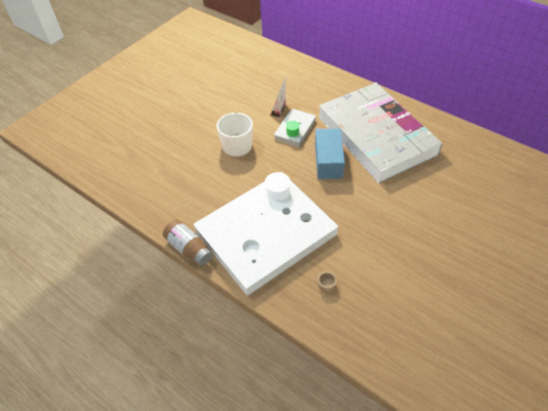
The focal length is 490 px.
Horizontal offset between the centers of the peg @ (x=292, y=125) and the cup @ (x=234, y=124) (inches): 5.0
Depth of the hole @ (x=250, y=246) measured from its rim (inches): 0.5
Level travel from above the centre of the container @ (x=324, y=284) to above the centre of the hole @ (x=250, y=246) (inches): 6.0
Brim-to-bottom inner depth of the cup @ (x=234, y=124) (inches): 2.3
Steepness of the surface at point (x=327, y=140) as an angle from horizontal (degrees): 0
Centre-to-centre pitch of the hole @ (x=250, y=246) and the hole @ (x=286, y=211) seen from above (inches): 4.1
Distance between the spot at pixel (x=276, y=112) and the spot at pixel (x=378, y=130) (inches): 9.5
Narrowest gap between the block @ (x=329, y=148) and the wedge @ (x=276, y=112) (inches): 4.8
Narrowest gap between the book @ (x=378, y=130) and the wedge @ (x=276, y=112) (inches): 3.4
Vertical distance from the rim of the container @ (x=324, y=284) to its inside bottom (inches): 0.5
